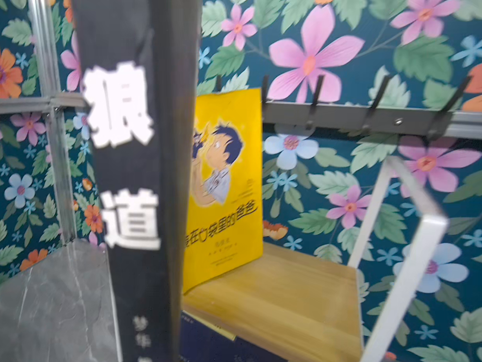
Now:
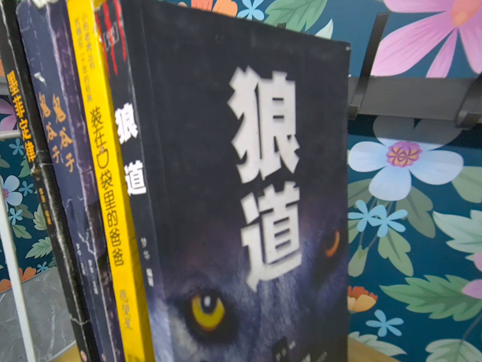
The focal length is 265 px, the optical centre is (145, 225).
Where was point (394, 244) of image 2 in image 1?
[292, 195]
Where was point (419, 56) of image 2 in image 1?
[291, 90]
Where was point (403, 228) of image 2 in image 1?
[296, 185]
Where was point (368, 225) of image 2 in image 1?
[278, 185]
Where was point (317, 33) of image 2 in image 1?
[240, 74]
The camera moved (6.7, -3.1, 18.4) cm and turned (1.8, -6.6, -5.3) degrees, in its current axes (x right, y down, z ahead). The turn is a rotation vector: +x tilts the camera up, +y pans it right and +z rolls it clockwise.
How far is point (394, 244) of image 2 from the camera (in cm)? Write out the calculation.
Match in image 1: (292, 195)
Lens distortion: small
Corrected for the turn = (292, 195) rotated by (-1.8, 6.6, 5.3) degrees = (336, 218)
Disparity in x = 336 - 394 = -58 px
Pixels from centre = 336 - 145 = 191 px
Depth = (focal length × move right - pixels from centre × move ahead) / disparity = (265 × 6.7 - 191 × 18.4) / (-58) = (1775.5 - 3514.4) / (-58) = -1738.9 / (-58) = 30.0 cm
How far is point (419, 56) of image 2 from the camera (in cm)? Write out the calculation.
Match in image 1: (291, 90)
Lens distortion: small, but non-square pixels can throw off triangulation
Depth by eye ≈ 24.3 cm
